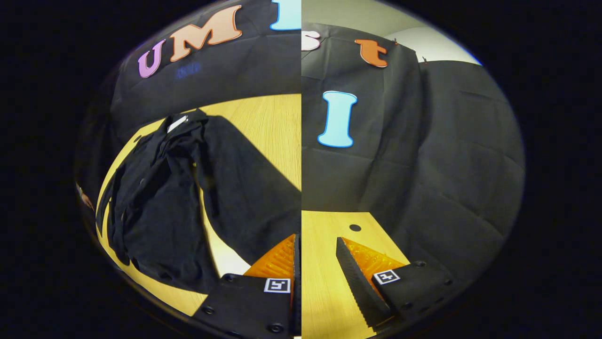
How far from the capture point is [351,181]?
0.75 m

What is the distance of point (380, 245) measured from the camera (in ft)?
1.55

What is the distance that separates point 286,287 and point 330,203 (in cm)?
75.6

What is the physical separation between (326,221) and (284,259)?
572 mm

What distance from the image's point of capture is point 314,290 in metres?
0.30

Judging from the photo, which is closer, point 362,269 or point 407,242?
point 362,269

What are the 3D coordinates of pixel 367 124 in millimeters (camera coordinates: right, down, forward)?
(342, -333, 658)

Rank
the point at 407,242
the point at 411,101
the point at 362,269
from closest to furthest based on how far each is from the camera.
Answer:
1. the point at 362,269
2. the point at 411,101
3. the point at 407,242

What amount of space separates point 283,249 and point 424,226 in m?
0.98

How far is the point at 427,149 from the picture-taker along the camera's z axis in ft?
2.15

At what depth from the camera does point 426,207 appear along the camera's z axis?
66.6 centimetres

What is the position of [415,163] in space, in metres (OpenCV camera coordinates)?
(0.713, -0.146, 0.736)

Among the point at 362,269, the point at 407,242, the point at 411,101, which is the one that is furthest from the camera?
the point at 407,242

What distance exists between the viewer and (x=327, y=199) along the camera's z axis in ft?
2.56

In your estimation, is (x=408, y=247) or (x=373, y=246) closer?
(x=373, y=246)

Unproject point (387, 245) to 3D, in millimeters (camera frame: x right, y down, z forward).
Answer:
(338, 259, 466)

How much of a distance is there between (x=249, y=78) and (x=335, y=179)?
734mm

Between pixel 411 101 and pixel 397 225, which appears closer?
pixel 411 101

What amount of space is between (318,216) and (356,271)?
0.61 m

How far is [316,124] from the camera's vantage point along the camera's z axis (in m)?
0.68

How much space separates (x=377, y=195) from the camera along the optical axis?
2.574 ft

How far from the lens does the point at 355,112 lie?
0.64 metres

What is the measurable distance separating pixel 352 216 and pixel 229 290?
0.71 metres
